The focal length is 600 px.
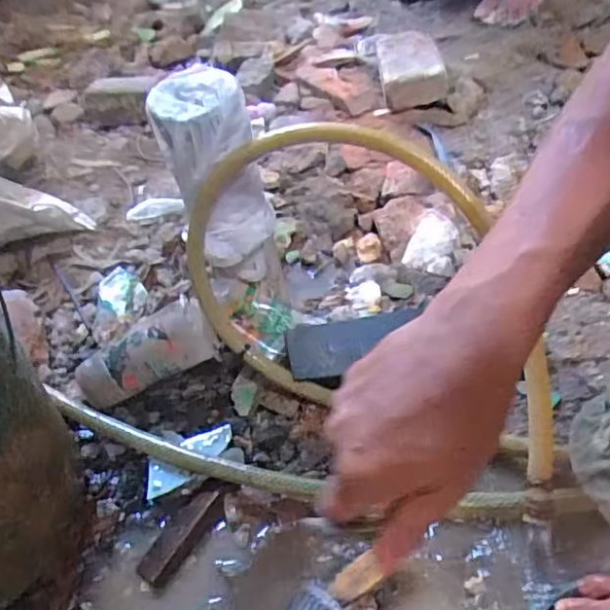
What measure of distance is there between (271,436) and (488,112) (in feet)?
2.46

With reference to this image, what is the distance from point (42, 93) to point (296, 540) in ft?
3.86

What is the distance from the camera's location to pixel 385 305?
78.7 centimetres

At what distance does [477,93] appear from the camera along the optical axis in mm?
1110

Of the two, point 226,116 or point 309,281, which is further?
point 309,281

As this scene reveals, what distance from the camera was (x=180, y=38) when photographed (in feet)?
4.84

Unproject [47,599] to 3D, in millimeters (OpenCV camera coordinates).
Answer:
(-251, 287, 571)

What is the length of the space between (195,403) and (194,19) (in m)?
1.25

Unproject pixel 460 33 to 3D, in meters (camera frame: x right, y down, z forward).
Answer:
(0.332, -0.579, 1.297)

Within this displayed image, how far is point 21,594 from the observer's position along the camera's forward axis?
574 mm

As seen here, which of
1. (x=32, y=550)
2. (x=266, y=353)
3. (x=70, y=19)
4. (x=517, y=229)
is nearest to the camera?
(x=517, y=229)

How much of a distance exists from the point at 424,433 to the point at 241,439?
16.24 inches

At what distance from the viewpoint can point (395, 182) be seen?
0.95m

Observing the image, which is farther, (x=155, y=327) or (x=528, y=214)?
(x=155, y=327)

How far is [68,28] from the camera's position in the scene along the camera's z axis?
5.189 ft

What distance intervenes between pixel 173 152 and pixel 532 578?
52.7cm

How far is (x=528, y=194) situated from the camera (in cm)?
33.9

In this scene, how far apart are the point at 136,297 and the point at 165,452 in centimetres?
27.3

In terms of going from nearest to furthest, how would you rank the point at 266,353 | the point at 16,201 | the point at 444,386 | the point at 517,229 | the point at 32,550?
the point at 444,386
the point at 517,229
the point at 32,550
the point at 266,353
the point at 16,201

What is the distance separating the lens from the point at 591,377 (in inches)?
26.96

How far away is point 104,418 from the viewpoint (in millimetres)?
677

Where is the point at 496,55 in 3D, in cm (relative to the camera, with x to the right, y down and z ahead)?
(38.5, -50.0, 121.9)

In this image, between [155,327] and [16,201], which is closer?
[155,327]
